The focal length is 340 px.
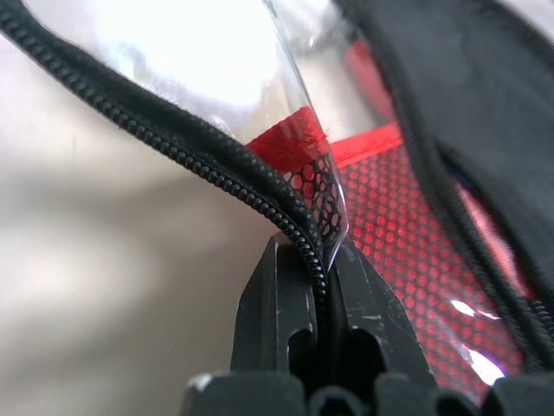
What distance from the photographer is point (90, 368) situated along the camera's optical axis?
3.41 inches

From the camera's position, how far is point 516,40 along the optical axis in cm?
23.6

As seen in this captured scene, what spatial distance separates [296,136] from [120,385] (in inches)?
3.02

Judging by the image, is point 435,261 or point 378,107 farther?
point 378,107

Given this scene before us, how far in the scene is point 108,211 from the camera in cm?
11.1

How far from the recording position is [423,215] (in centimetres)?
11.9

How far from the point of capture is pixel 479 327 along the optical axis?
0.100 metres

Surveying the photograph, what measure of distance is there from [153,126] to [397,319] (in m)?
0.056

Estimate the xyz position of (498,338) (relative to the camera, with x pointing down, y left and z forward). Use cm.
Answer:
(3.8, -6.4, 9.8)

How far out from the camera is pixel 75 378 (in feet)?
0.279

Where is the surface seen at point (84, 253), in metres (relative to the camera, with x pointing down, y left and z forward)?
(0.013, 0.058, 0.102)

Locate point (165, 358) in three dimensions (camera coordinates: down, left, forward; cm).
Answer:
(4.0, 3.0, 9.1)

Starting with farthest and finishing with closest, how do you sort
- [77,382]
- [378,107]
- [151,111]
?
[378,107] > [77,382] > [151,111]

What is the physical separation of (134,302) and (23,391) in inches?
1.23

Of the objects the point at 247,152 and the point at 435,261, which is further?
the point at 435,261

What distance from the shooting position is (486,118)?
18.7cm

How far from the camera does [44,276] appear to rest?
9.7 cm

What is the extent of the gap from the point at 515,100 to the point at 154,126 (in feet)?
0.732

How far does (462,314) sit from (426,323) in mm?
14

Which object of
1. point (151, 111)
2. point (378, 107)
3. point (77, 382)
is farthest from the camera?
point (378, 107)

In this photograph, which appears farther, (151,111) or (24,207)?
(24,207)

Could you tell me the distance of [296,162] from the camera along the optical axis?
0.080m

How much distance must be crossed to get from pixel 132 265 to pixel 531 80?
0.841 feet
